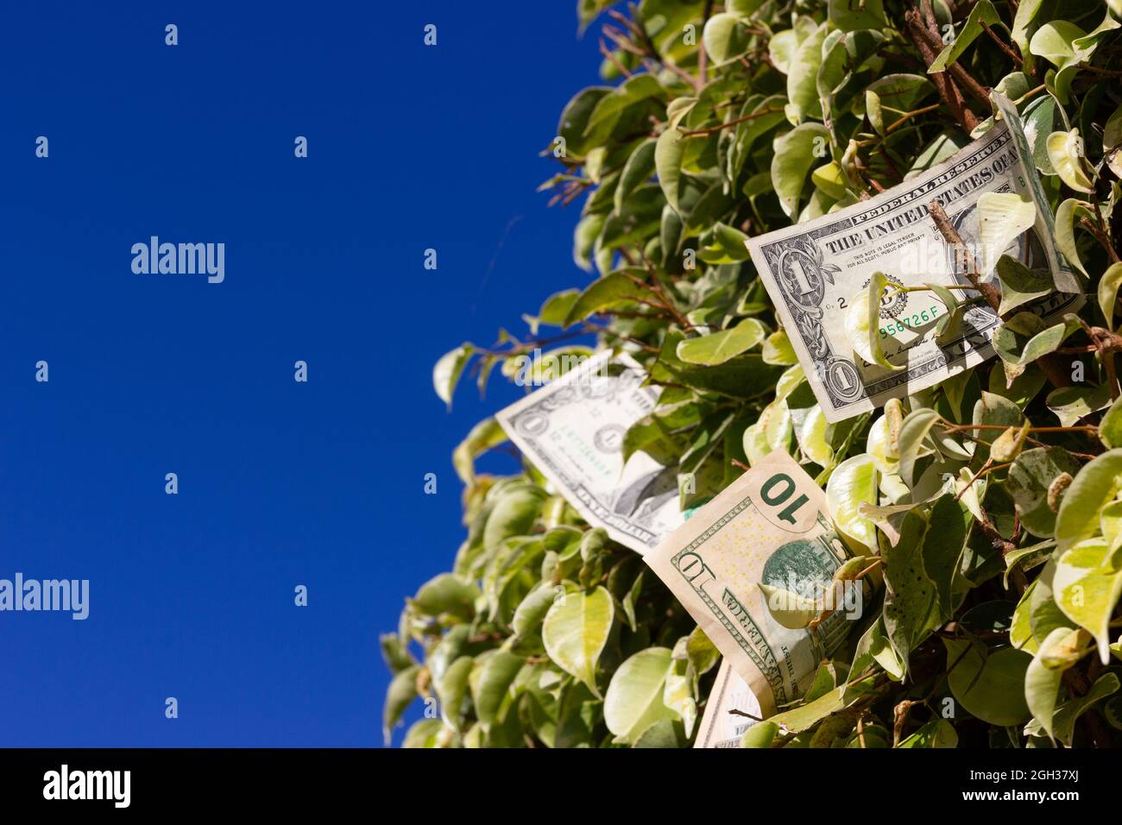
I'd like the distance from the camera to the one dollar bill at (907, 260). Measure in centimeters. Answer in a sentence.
The depth is 61.3 centimetres.
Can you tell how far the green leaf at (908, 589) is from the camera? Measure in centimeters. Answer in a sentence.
The depth is 57.9 centimetres.
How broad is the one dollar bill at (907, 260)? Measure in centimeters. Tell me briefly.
About 7.4 centimetres.
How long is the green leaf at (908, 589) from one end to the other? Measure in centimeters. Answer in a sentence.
It measures roughly 5.3 centimetres.
